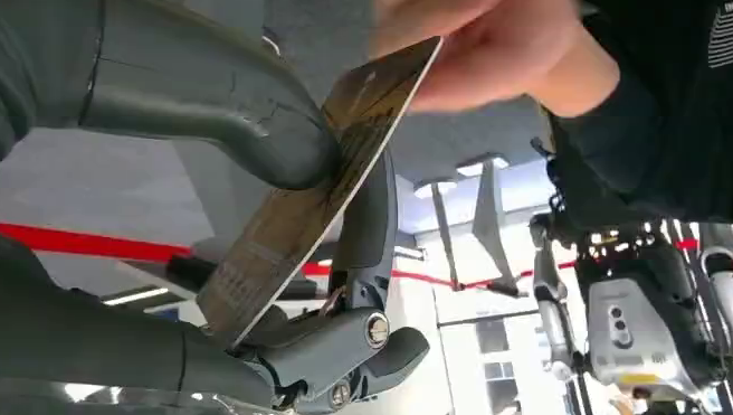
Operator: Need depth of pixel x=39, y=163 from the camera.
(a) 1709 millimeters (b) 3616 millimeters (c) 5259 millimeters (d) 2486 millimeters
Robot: d
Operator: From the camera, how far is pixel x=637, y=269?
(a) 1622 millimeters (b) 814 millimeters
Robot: a
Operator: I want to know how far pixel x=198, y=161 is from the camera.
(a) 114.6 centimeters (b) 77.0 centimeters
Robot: a
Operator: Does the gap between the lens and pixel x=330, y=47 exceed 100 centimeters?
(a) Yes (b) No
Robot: a
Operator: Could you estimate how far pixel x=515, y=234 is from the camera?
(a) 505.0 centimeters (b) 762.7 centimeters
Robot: a
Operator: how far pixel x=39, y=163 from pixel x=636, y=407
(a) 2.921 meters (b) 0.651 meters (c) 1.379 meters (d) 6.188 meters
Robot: a
